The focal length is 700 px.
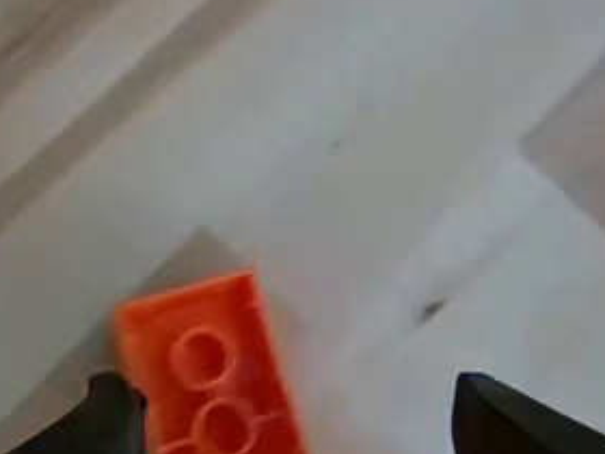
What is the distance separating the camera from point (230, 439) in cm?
14.4

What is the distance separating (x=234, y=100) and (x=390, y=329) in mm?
72

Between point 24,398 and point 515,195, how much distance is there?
135mm

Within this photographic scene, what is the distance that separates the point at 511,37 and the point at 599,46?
25mm

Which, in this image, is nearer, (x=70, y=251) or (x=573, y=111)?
(x=70, y=251)

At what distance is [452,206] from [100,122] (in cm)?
9.4

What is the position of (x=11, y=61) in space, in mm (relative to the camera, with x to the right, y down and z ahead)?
(-77, -44, 184)

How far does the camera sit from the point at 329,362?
173mm

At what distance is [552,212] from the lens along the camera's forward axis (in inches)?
7.59

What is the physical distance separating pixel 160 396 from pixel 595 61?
15.0 cm

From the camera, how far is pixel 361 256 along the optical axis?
0.182 metres

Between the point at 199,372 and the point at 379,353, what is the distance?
0.163ft

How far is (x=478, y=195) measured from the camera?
0.191 m

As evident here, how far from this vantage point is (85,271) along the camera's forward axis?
17.1 cm

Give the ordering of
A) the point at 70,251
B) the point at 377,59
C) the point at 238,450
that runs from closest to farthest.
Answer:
the point at 238,450, the point at 70,251, the point at 377,59

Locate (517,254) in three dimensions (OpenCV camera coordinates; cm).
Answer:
(5.5, 0.7, 18.8)

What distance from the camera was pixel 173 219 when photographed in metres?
0.178

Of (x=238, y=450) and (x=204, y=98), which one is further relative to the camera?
(x=204, y=98)

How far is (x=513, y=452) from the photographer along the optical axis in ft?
0.280

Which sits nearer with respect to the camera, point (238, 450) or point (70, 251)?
point (238, 450)

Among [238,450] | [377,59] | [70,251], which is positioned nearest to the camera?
[238,450]

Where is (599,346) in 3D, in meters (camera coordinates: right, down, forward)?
(0.075, 0.031, 0.184)

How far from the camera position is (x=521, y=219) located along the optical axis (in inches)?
7.52
